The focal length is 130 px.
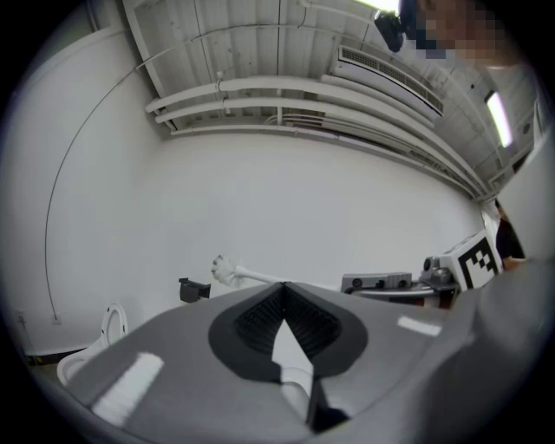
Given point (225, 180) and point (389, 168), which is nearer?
point (225, 180)

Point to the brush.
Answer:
[224, 271]

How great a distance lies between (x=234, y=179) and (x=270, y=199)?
344 mm

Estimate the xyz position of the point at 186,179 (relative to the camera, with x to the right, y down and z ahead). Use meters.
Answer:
(-0.805, -0.357, 0.976)

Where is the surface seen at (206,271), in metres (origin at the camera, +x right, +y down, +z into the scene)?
(-0.464, 0.329, 0.745)

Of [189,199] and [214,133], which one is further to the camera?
[214,133]

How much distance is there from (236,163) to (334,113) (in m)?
0.963

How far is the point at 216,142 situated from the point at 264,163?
0.603m

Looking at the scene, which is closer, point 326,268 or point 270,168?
point 326,268

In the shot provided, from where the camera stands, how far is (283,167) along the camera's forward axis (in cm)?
102.7

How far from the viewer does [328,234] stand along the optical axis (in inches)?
33.55

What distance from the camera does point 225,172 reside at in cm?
100.1

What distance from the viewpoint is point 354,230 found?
2.849ft

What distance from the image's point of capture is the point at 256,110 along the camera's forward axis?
1268 millimetres

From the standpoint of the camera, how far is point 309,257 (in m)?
0.796

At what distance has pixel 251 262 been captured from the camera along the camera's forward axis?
0.777 m

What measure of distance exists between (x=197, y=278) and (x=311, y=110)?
170.3cm

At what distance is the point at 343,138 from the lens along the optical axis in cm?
108.5
